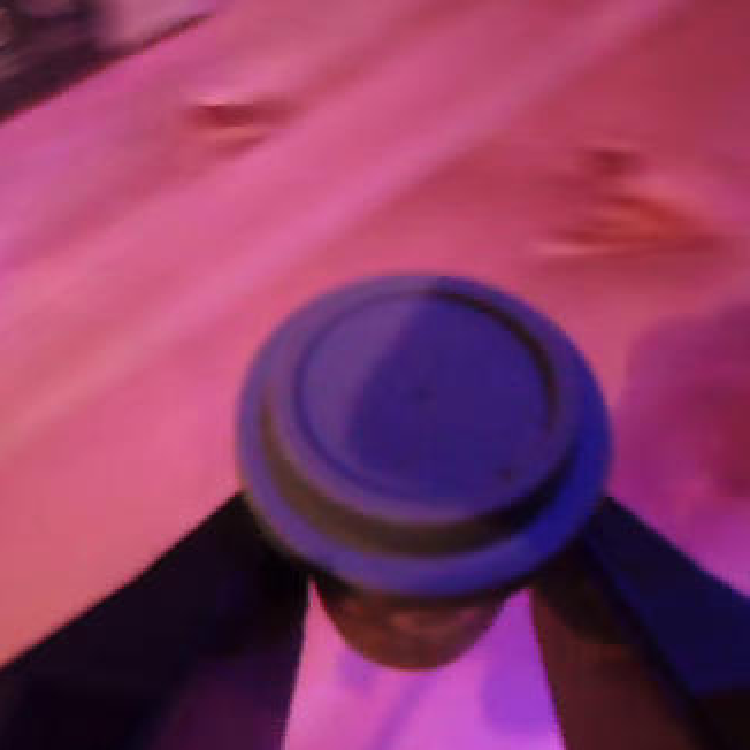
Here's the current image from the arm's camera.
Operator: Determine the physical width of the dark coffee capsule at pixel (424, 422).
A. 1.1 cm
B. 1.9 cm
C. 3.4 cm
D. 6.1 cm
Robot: C. 3.4 cm
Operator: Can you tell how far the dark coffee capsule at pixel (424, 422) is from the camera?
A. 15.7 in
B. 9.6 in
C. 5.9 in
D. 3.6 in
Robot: D. 3.6 in
